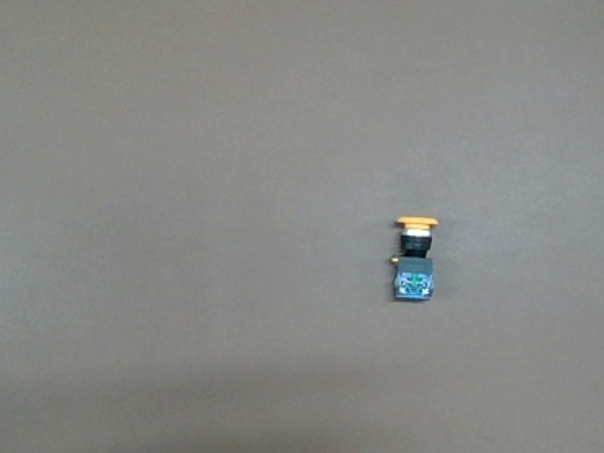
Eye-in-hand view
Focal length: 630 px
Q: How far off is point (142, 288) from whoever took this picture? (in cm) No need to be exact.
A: 63 cm
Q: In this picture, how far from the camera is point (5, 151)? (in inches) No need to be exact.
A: 26 in
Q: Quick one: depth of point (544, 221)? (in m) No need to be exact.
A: 0.59 m
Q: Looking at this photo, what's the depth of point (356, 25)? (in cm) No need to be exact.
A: 63 cm
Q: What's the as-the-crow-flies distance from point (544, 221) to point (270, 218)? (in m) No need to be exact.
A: 0.27 m
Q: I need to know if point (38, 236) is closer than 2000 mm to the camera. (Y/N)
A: Y
